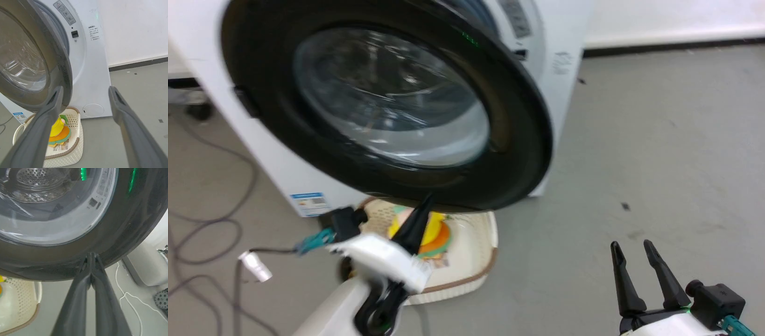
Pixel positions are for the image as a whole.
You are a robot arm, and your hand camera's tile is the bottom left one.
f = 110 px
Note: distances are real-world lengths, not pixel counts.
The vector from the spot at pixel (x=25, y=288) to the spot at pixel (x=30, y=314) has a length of eleven centimetres.
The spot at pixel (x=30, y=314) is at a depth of thirty-eight centimetres.
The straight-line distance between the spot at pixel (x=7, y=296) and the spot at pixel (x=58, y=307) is twenty-four centimetres.
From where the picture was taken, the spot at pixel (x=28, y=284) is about forty-five centimetres away.
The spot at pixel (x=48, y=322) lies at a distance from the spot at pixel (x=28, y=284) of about twenty-one centimetres.
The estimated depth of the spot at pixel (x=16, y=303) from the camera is forty-six centimetres.
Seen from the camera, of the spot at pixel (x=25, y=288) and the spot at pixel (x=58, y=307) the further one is the spot at pixel (x=58, y=307).
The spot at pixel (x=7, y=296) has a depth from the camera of forty-eight centimetres.
